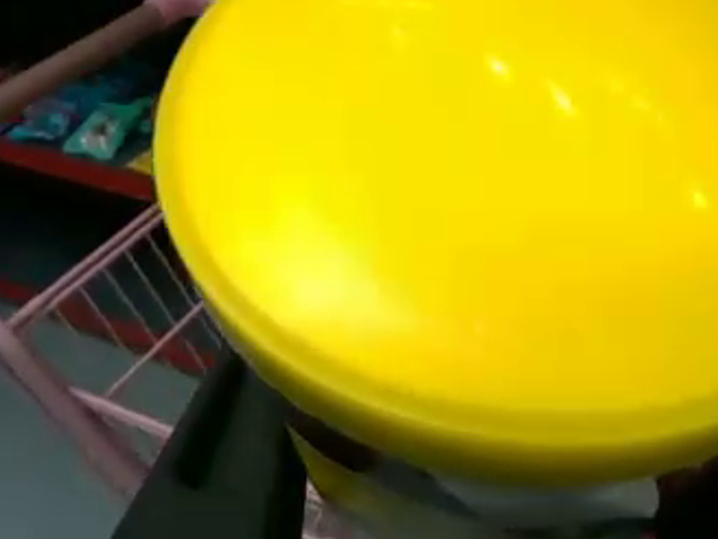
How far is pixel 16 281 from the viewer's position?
163.8 cm

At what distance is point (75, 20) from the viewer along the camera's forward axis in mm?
1416

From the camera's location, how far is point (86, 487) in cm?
134.8

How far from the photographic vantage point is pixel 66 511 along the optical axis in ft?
4.36

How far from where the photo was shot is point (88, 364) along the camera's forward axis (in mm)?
1541

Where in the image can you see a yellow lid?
(524, 180)

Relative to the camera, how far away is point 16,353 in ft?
1.56

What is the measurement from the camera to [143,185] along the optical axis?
1.13m

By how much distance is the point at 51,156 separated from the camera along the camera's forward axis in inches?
47.87
